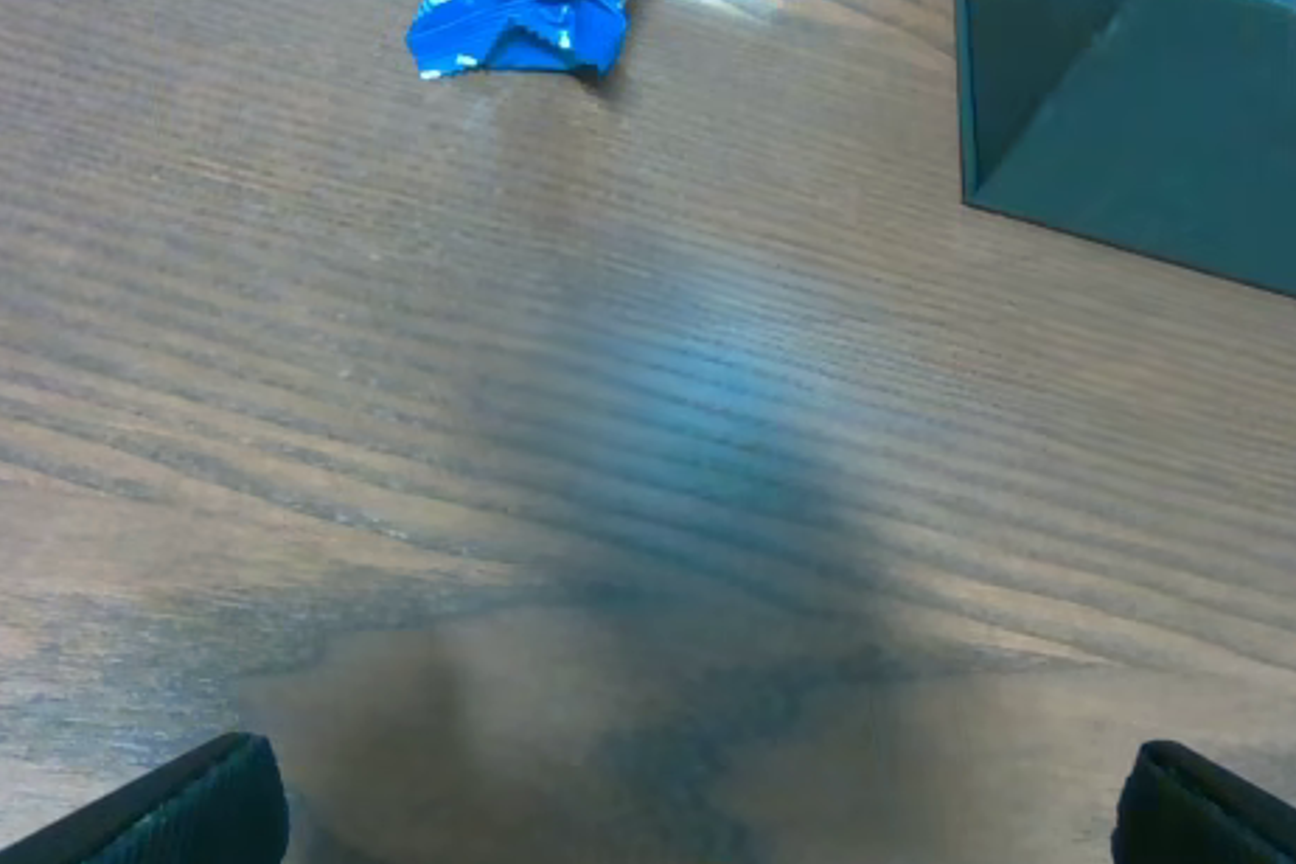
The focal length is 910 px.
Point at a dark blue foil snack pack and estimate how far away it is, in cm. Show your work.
Pixel: (514, 12)
Edge pixels: (416, 18), (624, 18)
Apparent size = 624 - 416 = 208 px
Physical size: about 5.2 cm
Distance from the camera = focal length * physical size / apparent size = 910 * 5.2 / 208 = 22.8 cm
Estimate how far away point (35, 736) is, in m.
0.150
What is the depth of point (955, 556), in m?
0.207
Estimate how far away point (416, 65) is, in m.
0.230
